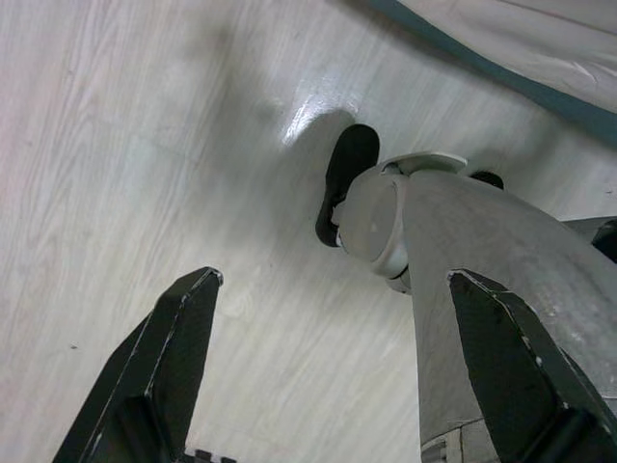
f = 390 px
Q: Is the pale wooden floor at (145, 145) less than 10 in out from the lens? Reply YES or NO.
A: NO
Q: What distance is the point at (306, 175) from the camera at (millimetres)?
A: 579
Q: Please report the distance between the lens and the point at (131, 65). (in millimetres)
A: 535
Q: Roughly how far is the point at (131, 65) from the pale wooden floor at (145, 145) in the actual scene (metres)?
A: 0.108
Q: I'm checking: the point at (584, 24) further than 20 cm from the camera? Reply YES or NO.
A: YES
